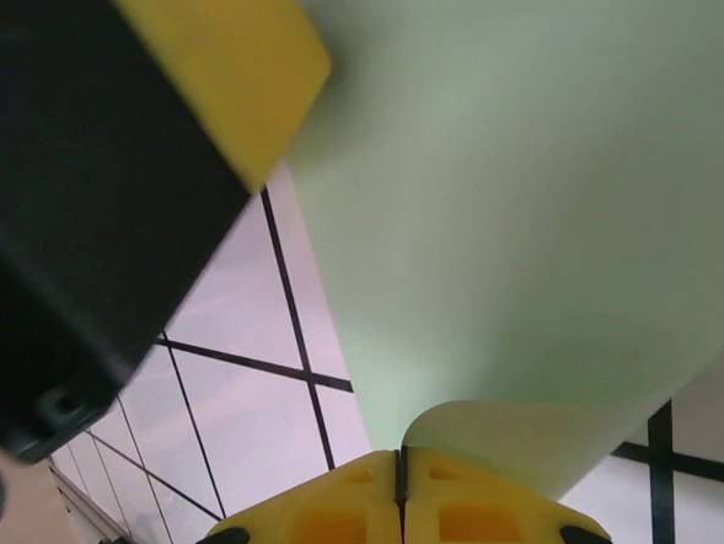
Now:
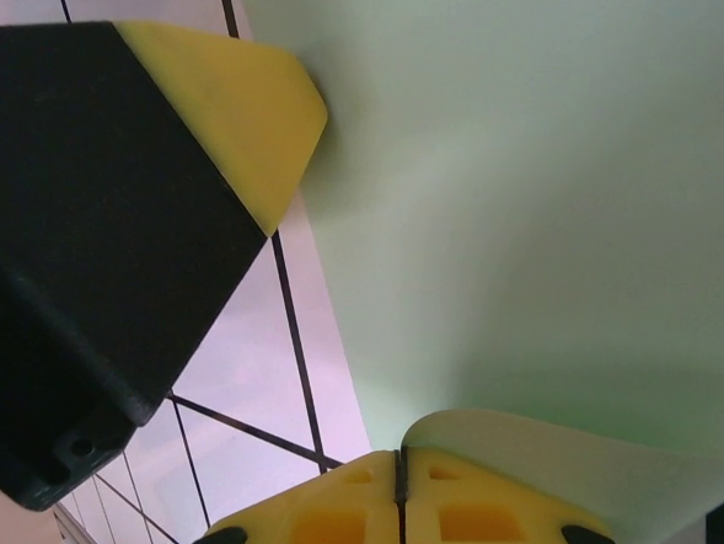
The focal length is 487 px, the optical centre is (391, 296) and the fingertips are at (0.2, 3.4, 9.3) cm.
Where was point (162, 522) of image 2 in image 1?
[165, 475]
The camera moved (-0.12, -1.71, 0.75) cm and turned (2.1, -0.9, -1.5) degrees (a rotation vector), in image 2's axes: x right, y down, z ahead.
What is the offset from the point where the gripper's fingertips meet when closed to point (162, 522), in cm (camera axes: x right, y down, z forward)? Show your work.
Same point in image 1: (165, 475)
Lens distortion: small
With the camera's turn undone = (165, 475) rotated by (-2.1, 0.9, 1.5) degrees = (166, 488)
Parallax in y = 488 − 522 = -34 px
Pixels from centre = 488 − 296 = 192 px
Depth = (focal length × move down − pixels from centre × move ahead) ÷ parallax = (487 × (-1.71) − 192 × 0.75) ÷ (-34) = (-832.77 − 144) ÷ (-34) = -976.77 ÷ (-34) = 28.7 cm
Right of the camera ≈ -13.7 cm
Down from the camera ≈ 13.4 cm
From the fingertips = (right, down, depth) − fingertips = (-13.7, 13.4, 28.7) − (0.2, 3.4, 9.3) = (-13.9, 10.0, 19.4) cm
Between the fingers? no
